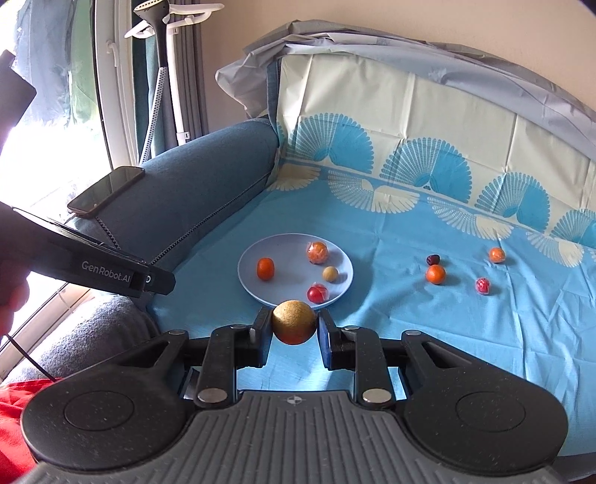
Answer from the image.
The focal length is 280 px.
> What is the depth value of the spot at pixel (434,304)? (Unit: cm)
41.6 centimeters.
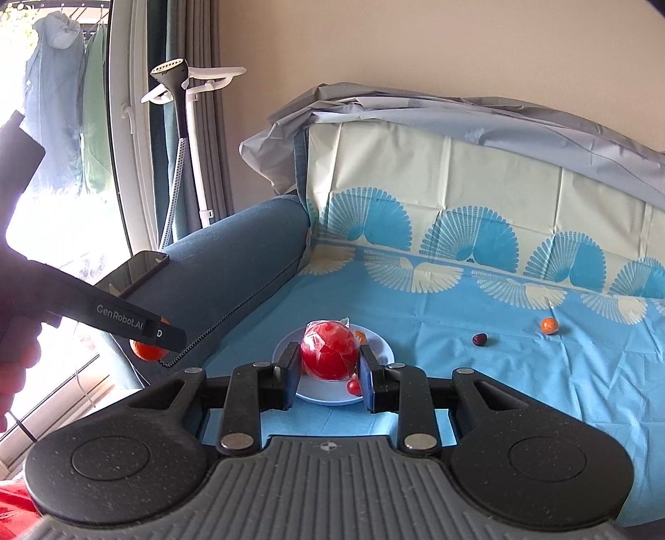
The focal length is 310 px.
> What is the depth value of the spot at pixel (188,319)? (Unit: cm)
45.9 centimeters.
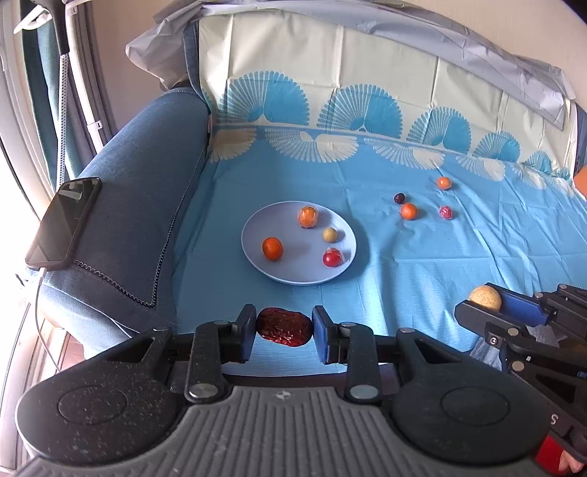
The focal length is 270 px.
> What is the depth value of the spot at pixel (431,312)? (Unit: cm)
37.9 centimeters.
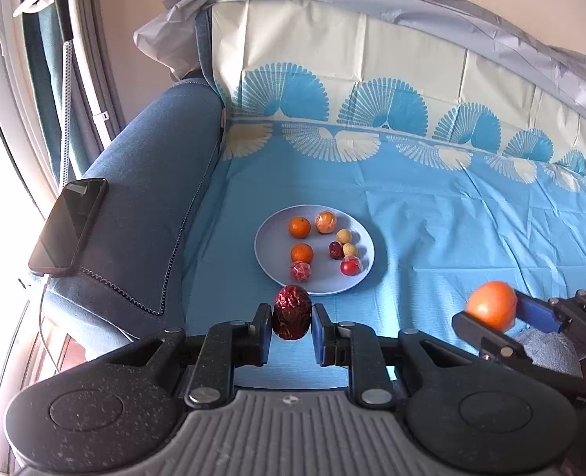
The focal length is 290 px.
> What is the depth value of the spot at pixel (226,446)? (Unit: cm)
4.4 centimeters.
